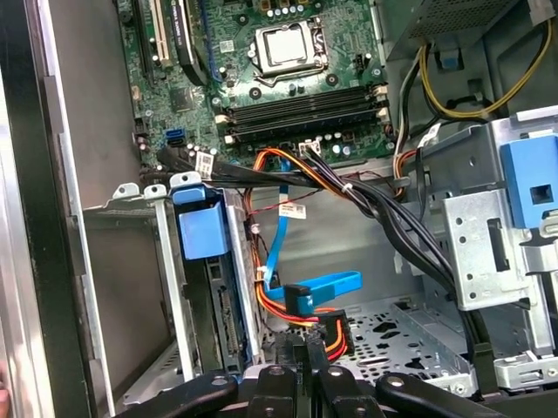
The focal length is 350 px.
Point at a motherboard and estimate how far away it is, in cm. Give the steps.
Position in the image: (233, 77)
Opposite edges: (130, 83), (384, 83)
Size in pixels = 384 - 130 = 254 px
True size: about 24.5 cm
Distance = focal length * true size / size in pixels = 350 * 24.5 / 254 = 33.8 cm
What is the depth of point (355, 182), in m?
0.279
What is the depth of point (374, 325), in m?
0.303
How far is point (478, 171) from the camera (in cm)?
20.4
